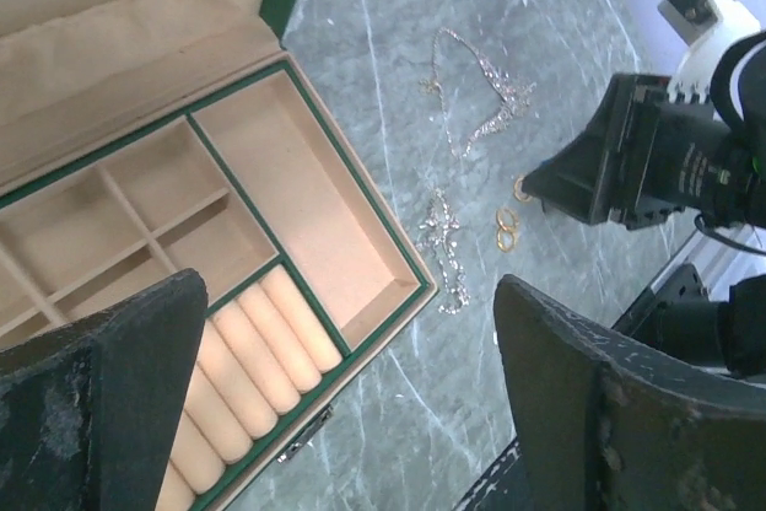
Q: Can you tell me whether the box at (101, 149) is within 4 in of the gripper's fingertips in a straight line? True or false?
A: false
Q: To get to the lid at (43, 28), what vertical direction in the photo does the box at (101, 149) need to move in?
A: up
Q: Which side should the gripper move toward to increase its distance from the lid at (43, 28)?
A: right
